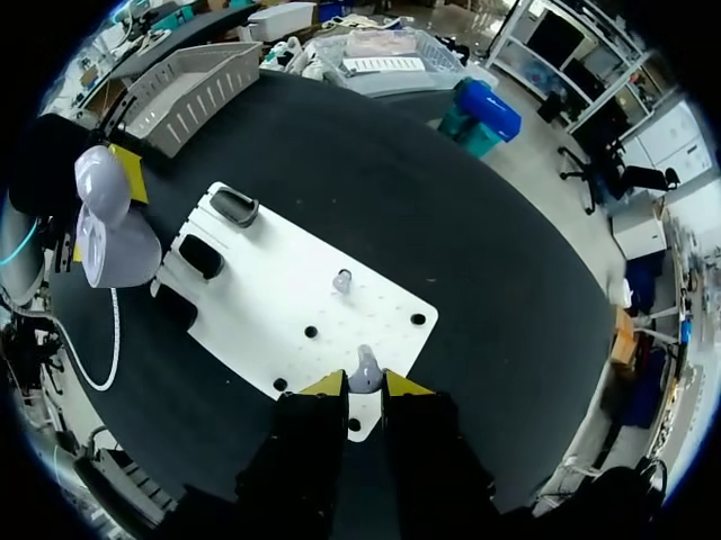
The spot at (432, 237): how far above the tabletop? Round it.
roughly 0 centimeters
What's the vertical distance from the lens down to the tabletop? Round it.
roughly 23 centimeters
